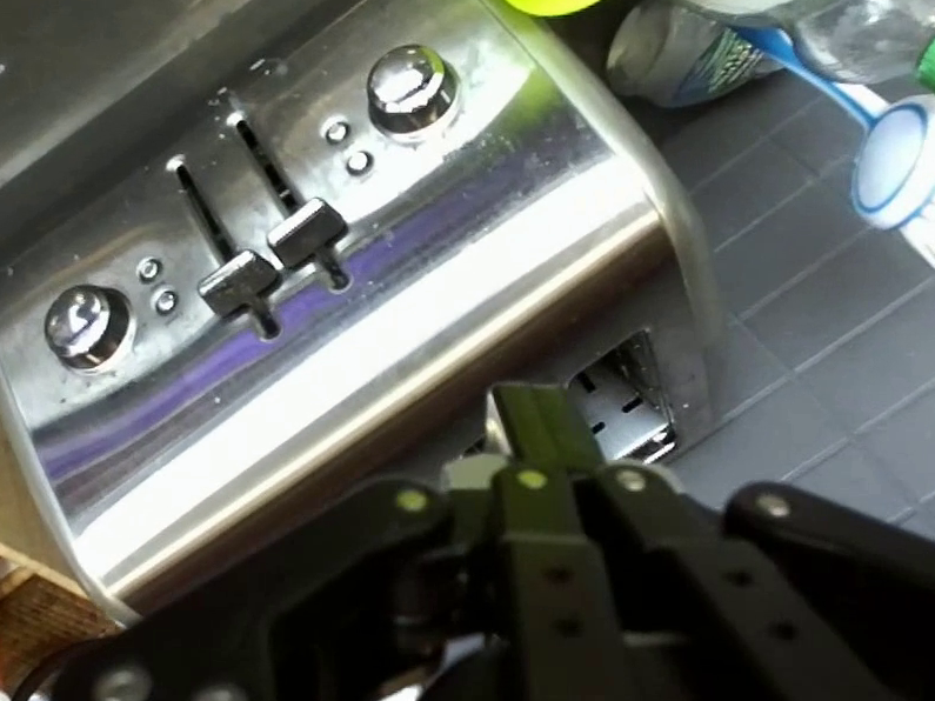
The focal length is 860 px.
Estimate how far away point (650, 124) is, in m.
0.601
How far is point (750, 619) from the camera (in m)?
0.090
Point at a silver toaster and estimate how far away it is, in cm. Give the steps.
Position in the image: (407, 205)
Edges: (5, 423), (626, 114)
Span in the image = sqrt((626 - 5)^2 + (423 - 114)^2) = 694 px
Physical span ≈ 28.5 cm
Depth = focal length * physical span / span in the image = 860 * 28.5 / 694 = 35.3 cm
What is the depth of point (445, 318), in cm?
32.8
